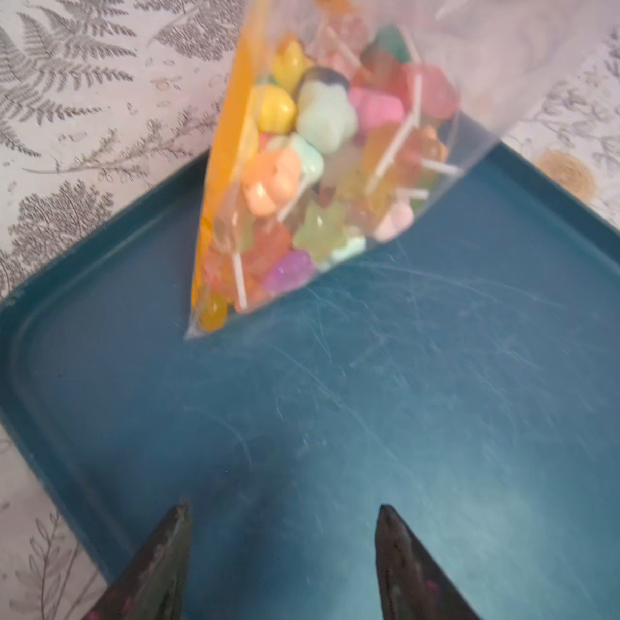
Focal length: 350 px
Relative to the gripper, how far over to the left or right is the dark blue tray at (499, 380) (mm)?
right 96

Estimate depth: the dark blue tray at (499, 380). (in mm)
155

